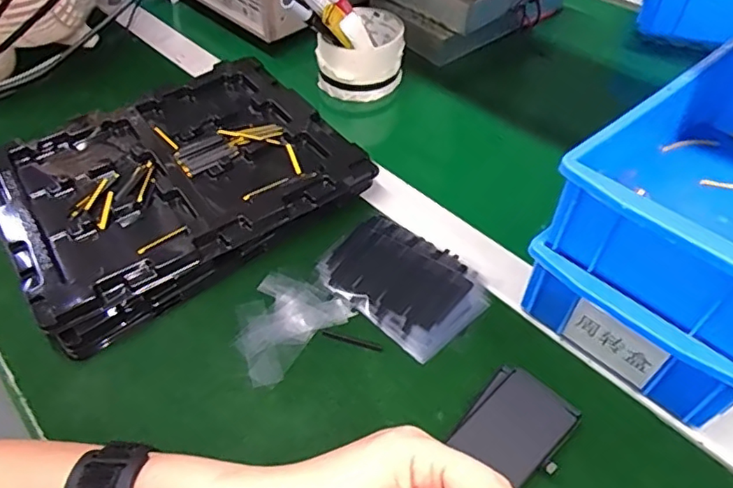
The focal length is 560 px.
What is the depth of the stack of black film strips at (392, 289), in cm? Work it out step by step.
Endpoints: (343, 237), (461, 332)
Actual size ≈ 10.9 cm
Apparent size = sqrt((461 - 343)^2 + (332 - 237)^2) = 151 px
Depth = focal length * actual size / apparent size = 560 * 10.9 / 151 = 40.4 cm
